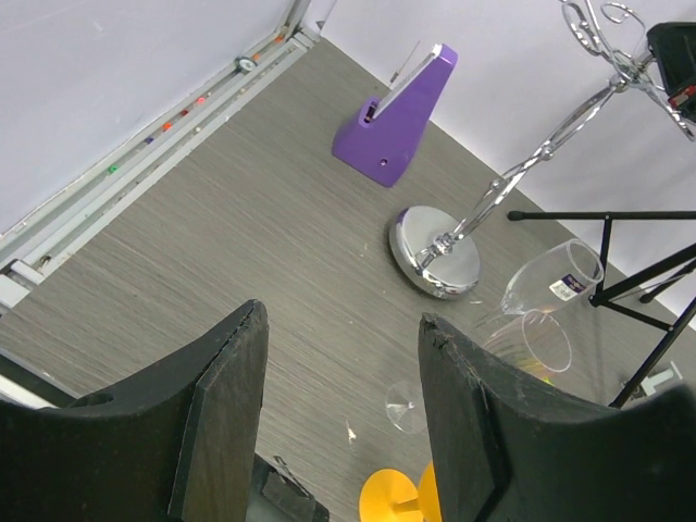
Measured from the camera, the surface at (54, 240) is 45.8 centimeters away.
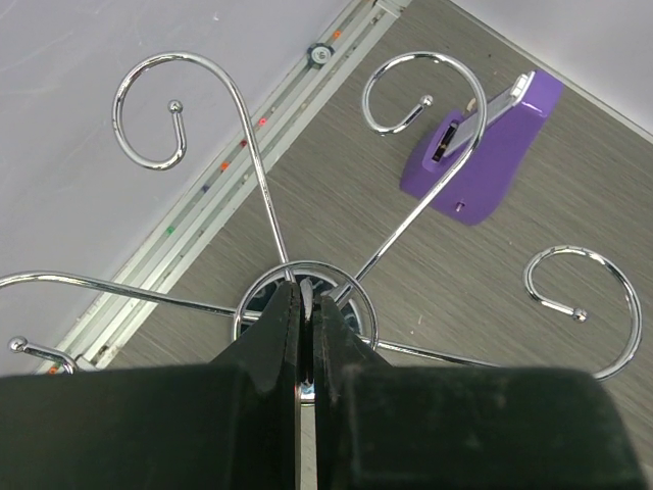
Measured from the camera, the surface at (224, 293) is 49.1 centimeters away.
